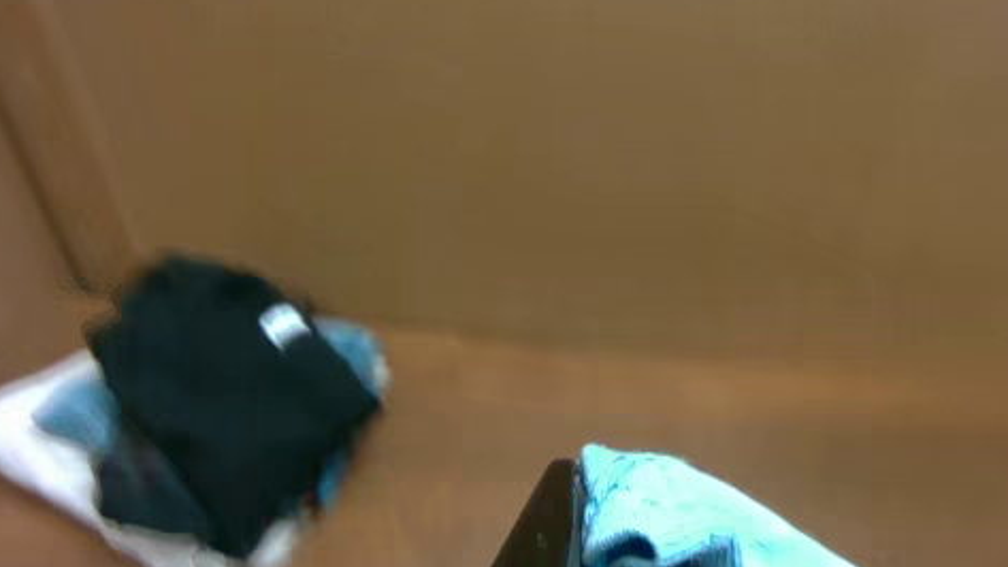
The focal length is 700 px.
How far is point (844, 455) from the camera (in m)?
0.814
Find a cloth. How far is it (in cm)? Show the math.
Pixel: (237, 389)
Opposite edges: (119, 298), (309, 488)
Apparent span = √((309 − 119)² + (488 − 298)²) = 269 px
Physical span ≈ 25.0 cm
Distance = focal length × physical span ÷ apparent span = 700 × 25.0 ÷ 269 = 65.1 cm
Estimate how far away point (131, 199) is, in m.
0.749
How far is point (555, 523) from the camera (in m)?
0.074
